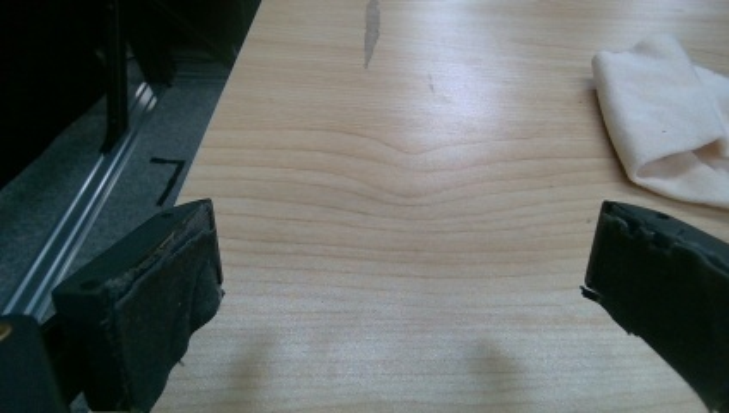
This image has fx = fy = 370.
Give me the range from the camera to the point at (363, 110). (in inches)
It's 7.1 inches away.
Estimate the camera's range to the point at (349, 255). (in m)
0.130 meters or so.
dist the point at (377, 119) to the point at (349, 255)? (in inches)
~3.0 inches
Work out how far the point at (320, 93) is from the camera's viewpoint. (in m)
About 0.187 meters.
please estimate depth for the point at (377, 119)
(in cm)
Somewhere near 17.6 centimeters.
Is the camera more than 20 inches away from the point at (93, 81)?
yes
